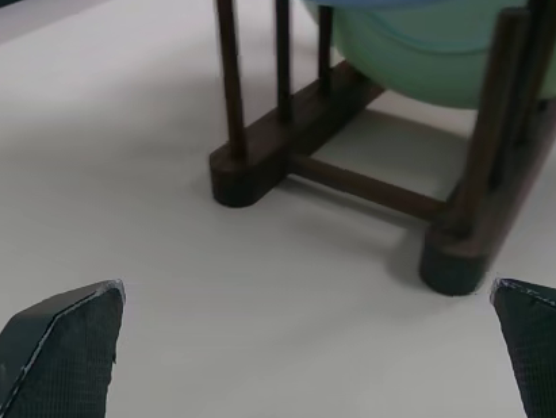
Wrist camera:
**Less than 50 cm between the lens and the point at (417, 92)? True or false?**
true

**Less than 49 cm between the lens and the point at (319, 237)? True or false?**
true

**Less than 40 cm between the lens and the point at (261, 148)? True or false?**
true

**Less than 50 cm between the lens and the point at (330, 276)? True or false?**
true

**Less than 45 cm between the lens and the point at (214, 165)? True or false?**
true

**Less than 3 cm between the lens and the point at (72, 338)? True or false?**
false

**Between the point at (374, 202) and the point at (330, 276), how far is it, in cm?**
4.3 cm

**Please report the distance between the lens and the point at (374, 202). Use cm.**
23.3 cm

